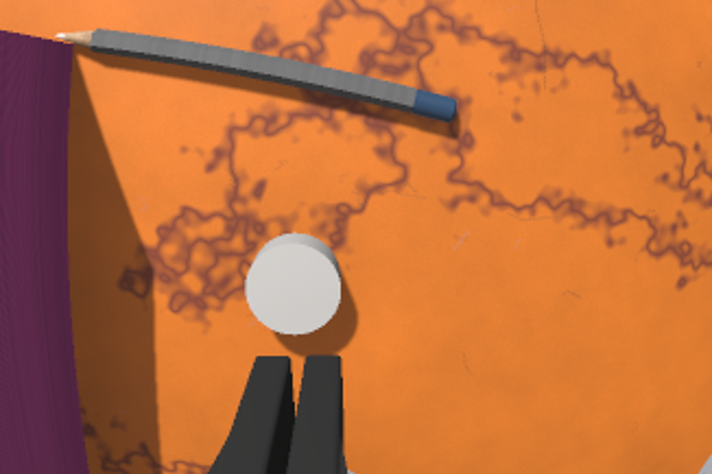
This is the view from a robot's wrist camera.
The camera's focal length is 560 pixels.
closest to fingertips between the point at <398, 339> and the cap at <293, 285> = the cap at <293, 285>
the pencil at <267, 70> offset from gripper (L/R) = left by 2 cm
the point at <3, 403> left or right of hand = left
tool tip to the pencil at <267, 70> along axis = 9 cm
